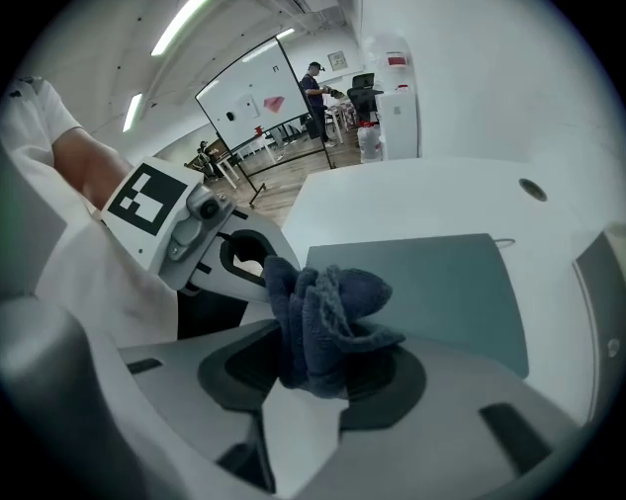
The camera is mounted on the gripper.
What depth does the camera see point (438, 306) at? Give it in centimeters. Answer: approximately 10.0 centimeters
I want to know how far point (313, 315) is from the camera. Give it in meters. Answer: approximately 0.077 meters
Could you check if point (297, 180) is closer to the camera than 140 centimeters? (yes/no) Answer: no
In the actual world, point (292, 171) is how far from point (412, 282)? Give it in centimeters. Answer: approximately 262.8 centimeters
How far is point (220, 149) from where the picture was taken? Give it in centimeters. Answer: approximately 336.1 centimeters
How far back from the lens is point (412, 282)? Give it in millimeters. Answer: approximately 121 millimeters
